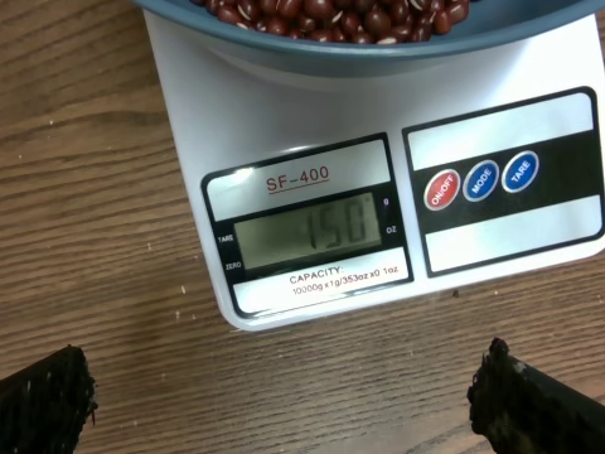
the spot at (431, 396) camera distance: 17cm
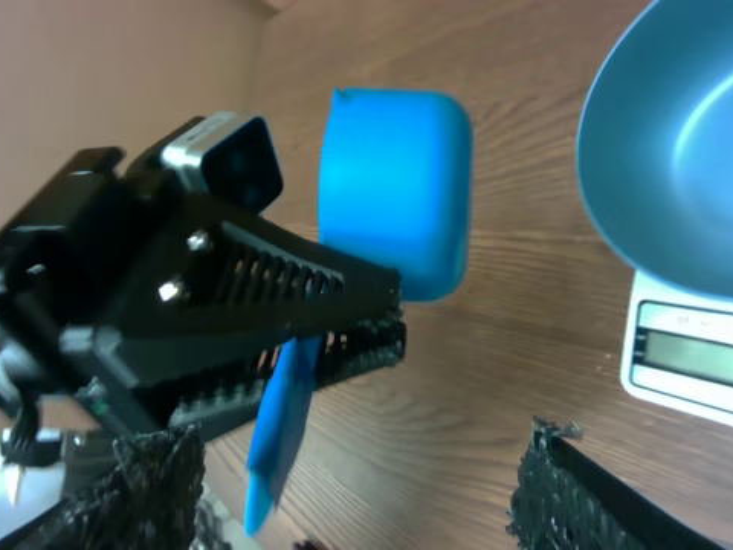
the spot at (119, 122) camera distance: 75cm
